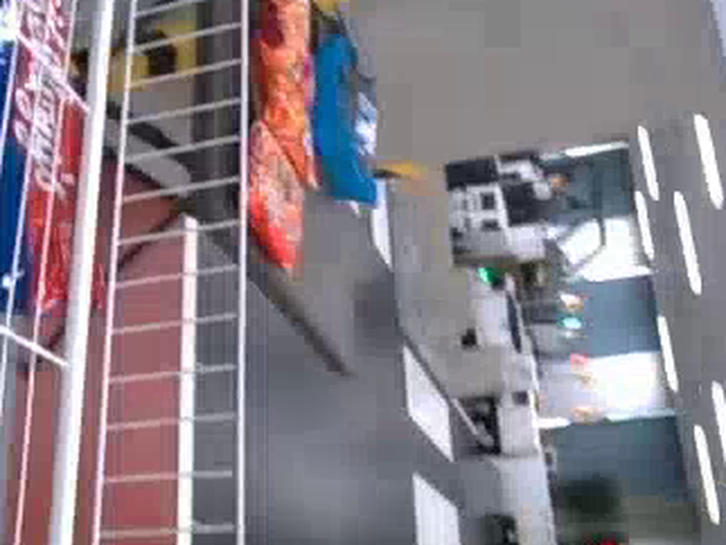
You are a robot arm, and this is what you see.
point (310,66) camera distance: 1.55 m
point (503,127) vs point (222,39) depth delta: 1.14 m
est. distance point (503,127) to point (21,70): 2.08 m
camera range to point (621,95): 2.35 m
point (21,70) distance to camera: 0.48 m
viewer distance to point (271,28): 1.41 m
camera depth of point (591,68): 2.24 m
